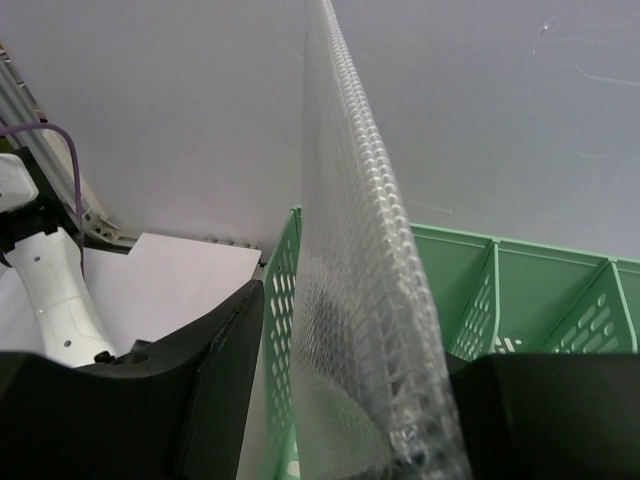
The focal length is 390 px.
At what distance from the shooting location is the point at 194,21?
402 mm

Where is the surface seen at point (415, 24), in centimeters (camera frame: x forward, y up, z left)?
(36.1, 20.6, -8.8)

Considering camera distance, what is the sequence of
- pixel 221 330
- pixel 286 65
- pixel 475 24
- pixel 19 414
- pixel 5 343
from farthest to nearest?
pixel 5 343 > pixel 286 65 > pixel 475 24 > pixel 221 330 > pixel 19 414

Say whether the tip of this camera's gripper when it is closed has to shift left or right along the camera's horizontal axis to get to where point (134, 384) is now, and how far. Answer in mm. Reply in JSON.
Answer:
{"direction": "left", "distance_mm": 16}

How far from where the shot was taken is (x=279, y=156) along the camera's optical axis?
508mm

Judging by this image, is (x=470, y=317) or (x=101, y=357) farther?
(x=101, y=357)

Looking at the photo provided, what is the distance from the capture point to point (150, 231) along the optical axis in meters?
0.69

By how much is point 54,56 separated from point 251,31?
10.27 inches

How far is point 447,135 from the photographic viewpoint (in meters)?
0.44

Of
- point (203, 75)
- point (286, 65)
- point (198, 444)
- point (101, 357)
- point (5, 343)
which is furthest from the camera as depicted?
point (5, 343)

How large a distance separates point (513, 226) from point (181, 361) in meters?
0.52

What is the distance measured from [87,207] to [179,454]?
27.58 inches

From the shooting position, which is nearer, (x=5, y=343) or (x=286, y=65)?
(x=286, y=65)

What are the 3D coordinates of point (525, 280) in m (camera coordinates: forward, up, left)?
(0.317, -0.028, -0.167)

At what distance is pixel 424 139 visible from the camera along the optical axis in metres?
0.45

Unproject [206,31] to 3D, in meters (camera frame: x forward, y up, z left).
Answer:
(0.407, 0.224, 0.119)

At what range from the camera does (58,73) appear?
1.591ft

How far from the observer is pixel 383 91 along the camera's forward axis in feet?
1.36

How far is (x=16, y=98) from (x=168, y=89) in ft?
0.71

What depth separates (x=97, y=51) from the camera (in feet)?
1.48

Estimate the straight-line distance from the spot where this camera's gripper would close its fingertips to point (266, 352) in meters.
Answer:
0.18

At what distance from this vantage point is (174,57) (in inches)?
17.16

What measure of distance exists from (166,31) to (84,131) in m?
0.23

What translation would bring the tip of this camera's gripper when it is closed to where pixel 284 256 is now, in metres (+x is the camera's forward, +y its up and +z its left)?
(0.168, 0.008, 0.023)

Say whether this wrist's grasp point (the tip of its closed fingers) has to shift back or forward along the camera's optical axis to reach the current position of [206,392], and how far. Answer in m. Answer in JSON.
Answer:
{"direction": "back", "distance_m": 0.074}

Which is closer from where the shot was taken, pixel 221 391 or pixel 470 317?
pixel 221 391

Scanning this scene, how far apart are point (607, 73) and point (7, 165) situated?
62.6 cm
